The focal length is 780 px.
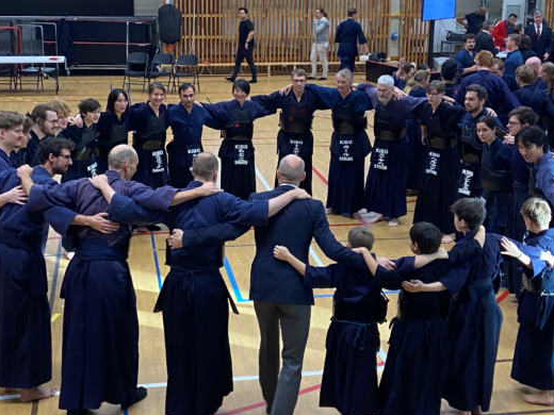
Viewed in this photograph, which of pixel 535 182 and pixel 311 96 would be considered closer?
pixel 535 182

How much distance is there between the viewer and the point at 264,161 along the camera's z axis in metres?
12.6

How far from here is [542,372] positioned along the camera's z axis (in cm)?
555

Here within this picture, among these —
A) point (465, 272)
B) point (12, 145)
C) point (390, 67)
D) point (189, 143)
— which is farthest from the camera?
point (390, 67)

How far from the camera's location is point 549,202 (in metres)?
6.36

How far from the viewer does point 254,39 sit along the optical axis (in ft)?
71.6

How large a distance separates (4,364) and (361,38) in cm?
1632

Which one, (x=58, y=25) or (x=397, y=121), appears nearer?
(x=397, y=121)

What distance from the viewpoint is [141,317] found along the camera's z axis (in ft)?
23.2

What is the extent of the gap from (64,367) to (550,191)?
3.95 m

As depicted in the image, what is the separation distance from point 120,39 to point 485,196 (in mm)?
16085

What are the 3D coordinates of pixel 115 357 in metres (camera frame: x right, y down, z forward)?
(-1.09, 1.01, 5.24)

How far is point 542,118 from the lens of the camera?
9157 millimetres

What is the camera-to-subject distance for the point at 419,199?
9.14 metres

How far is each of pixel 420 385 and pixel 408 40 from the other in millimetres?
19721

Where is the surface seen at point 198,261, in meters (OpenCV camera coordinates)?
(-0.51, 0.35, 5.04)

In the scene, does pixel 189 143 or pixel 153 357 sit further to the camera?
pixel 189 143

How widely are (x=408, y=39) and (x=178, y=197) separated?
64.7 feet

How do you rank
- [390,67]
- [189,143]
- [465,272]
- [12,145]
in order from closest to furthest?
[465,272] < [12,145] < [189,143] < [390,67]

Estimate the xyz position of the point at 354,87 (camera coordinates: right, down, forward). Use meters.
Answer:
(0.95, -1.48, 9.57)

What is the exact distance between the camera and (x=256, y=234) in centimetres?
507

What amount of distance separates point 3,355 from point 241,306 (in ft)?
7.83

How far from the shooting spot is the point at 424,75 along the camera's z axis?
1021cm
